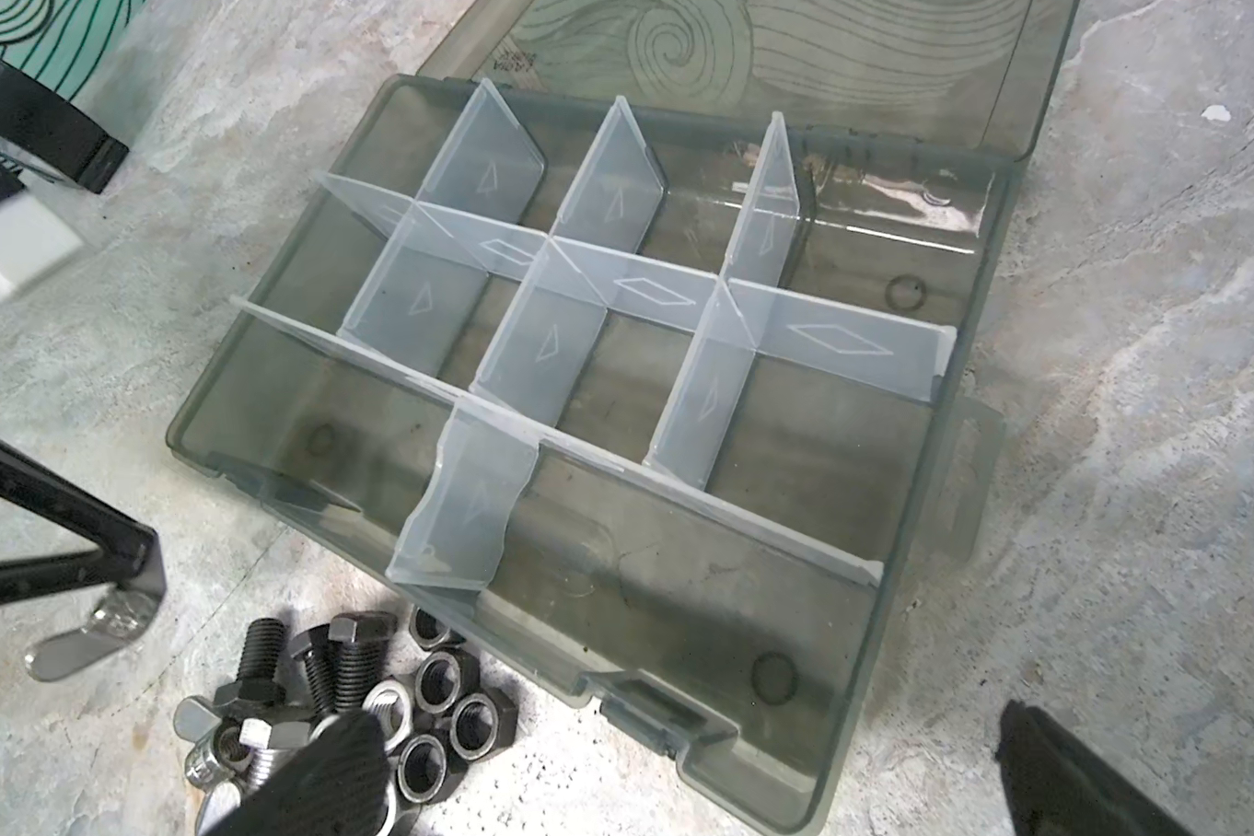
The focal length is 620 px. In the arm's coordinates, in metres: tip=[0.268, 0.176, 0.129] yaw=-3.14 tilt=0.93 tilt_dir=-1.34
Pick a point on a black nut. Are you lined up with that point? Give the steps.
Black nut: pixel (486, 716)
Going straight down, the gripper lands at: (787, 715)
Gap right in the image: about -0.113 m
Gap up in the image: about -0.001 m
Image right, in the arm's axes = (cos(yaw), sin(yaw)) = (cos(-3.14), sin(-3.14)) = (-1.000, -0.002)
Image up, in the arm's axes = (-sin(yaw), cos(yaw)) = (0.002, -1.000)
Move = gap right * image right + gap up * image up = -0.113 * (-1.000, -0.002) + (-0.001) * (0.002, -1.000) = (0.113, 0.001) m
Target = tip + move = (0.268, 0.176) + (0.113, 0.001) = (0.381, 0.177) m
Distance to move = sqrt(0.113^2 + 0.001^2) = 0.113 m
Lined up (within 0.02 m)? 0.113 >= 0.02, so no
